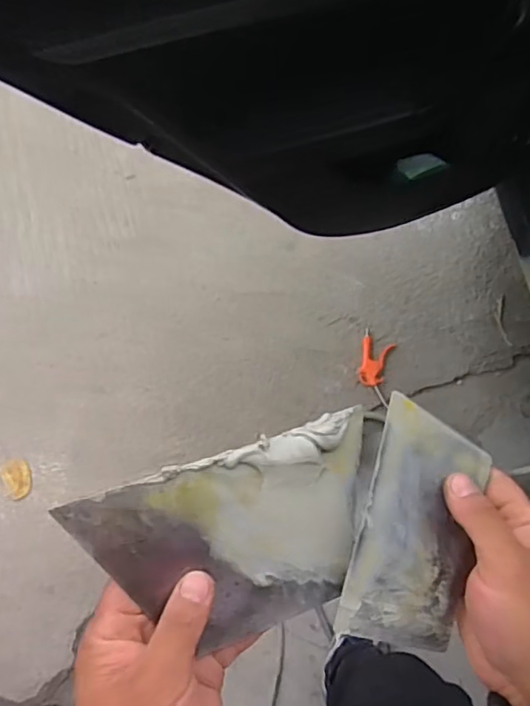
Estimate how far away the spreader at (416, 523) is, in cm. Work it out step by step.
Edges: (441, 421), (385, 645)
True span ≈ 13.9 cm
Apparent span = √((441 - 385)² + (645 - 421)²) = 231 px
Focal length ≈ 590 px
Distance = focal length × true span / apparent span = 590 × 13.9 / 231 = 35.5 cm
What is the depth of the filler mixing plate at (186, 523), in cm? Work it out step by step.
Edges: (49, 514), (363, 409)
True span ≈ 19.1 cm
Apparent span = √((363 - 49)² + (514 - 409)²) = 331 px
Distance = focal length × true span / apparent span = 590 × 19.1 / 331 = 34.0 cm
